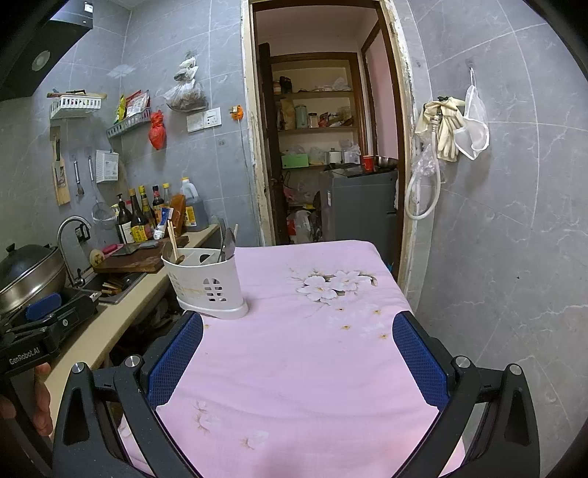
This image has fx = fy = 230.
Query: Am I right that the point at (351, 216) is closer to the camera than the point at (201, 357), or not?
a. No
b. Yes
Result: a. No
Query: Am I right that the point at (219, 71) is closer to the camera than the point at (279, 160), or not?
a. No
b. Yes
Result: b. Yes
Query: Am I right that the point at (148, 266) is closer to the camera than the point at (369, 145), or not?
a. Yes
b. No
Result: a. Yes
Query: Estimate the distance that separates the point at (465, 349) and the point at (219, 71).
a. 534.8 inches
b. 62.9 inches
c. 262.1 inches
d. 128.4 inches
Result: b. 62.9 inches
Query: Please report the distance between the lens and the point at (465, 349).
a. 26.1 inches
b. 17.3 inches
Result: a. 26.1 inches
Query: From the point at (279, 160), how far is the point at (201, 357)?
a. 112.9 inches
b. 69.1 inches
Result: b. 69.1 inches
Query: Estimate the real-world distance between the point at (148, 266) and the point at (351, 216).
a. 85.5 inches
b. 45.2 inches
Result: b. 45.2 inches
